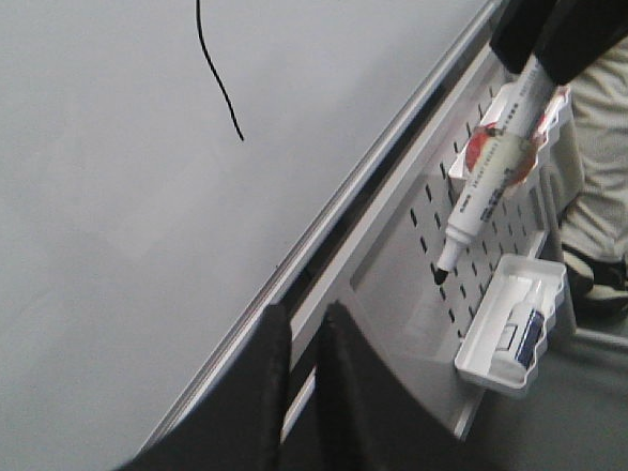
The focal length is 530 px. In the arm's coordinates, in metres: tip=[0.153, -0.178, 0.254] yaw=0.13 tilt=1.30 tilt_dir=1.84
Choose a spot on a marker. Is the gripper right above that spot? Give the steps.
Marker: pixel (502, 155)
Going straight down, the gripper lands at: (302, 342)
Error right in the picture ≈ 0.063 m
Error up in the picture ≈ 0.100 m
Picture right, in the arm's axes = (cos(yaw), sin(yaw)) = (cos(0.13), sin(0.13)) = (0.992, 0.130)
Picture up, in the arm's axes = (-sin(yaw), cos(yaw)) = (-0.130, 0.992)
Move = error right × picture right + error up × picture up = 0.063 × (0.992, 0.130) + 0.100 × (-0.130, 0.992) = (0.049, 0.107) m
Target = tip + move = (0.153, -0.178) + (0.049, 0.107) = (0.202, -0.071) m
Length of the move = √(0.049² + 0.107²) = 0.118 m
Lined up (within 0.02 m)? 0.118 ≥ 0.02, so no
